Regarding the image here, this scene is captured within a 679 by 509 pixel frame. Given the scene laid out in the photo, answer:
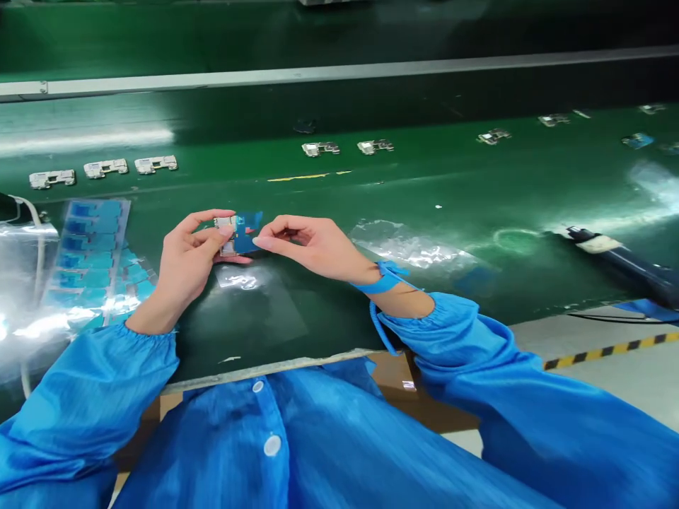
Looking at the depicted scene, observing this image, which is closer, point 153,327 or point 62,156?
point 153,327

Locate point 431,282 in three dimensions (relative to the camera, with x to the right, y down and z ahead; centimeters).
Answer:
(13.4, 5.9, 43.6)

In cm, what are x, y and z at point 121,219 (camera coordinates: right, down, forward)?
(-31.9, -7.4, 24.4)

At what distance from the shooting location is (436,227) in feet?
1.562

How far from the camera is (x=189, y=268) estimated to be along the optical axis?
19.8 centimetres

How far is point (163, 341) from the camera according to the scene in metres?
0.199

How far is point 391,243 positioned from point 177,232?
33.6cm

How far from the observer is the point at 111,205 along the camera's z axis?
0.241m

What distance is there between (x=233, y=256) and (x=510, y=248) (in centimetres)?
48.2

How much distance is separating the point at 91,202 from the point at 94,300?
20.1 cm

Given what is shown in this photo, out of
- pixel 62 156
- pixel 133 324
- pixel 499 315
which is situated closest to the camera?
pixel 133 324

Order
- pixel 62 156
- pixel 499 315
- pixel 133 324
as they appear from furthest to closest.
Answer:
1. pixel 499 315
2. pixel 62 156
3. pixel 133 324

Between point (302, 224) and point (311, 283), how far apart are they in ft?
0.480

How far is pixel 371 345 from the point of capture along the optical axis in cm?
36.0

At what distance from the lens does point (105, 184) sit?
0.818ft

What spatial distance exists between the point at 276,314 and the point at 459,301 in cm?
23.3

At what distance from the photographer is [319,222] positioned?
9.81 inches

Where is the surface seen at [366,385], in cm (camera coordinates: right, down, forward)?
(4.5, 33.5, 47.7)

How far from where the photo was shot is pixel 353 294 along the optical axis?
371mm

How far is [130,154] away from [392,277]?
0.476 metres

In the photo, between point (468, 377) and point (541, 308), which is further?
point (541, 308)

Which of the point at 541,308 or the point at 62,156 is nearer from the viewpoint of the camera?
the point at 62,156

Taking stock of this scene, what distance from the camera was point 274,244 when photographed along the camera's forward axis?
0.239 meters
